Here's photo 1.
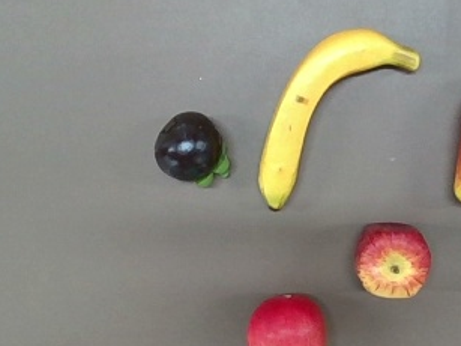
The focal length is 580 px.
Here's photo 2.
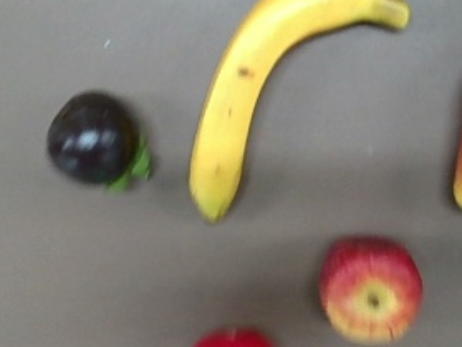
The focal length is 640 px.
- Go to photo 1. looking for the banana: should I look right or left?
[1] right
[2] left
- 1
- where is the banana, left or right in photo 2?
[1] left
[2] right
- 2
